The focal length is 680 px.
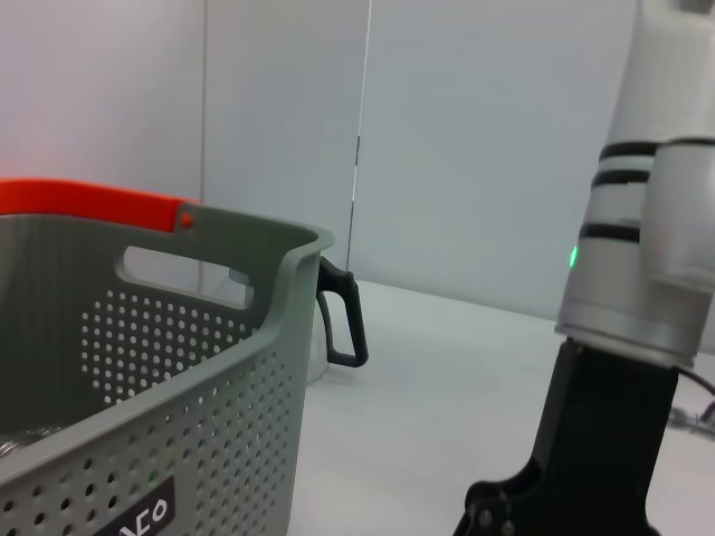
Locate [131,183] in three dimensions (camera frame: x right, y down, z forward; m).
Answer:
(-0.180, -0.073, 0.564)

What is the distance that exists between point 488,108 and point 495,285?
0.239 m

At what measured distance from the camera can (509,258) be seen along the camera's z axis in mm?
929

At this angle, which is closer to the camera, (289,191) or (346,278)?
(346,278)

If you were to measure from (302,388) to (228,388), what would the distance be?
3.46 inches

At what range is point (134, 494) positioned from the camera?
0.856 ft

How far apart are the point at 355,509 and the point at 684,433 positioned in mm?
330

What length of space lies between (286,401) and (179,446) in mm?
95

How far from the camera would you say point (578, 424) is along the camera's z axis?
0.294 meters

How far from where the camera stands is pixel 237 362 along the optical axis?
0.294 metres

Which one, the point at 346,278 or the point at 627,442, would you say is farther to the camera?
the point at 346,278

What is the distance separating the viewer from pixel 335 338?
754mm

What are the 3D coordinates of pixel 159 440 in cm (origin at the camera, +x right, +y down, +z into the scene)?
(-7.4, 6.5, 26.6)

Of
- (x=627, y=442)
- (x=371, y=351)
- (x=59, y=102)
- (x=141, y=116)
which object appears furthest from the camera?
(x=371, y=351)

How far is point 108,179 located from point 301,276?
0.270m

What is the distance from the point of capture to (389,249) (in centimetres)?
100.3

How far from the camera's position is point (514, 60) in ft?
2.865

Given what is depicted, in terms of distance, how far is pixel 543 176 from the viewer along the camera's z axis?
35.00 inches

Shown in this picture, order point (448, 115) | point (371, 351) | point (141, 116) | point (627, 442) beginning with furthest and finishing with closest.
point (448, 115), point (371, 351), point (141, 116), point (627, 442)

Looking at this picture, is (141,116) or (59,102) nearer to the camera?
(59,102)

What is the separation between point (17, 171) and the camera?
1.551ft

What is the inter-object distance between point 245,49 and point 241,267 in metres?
0.324

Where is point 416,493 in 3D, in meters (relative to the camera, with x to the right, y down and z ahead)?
(0.046, 0.155, 0.480)
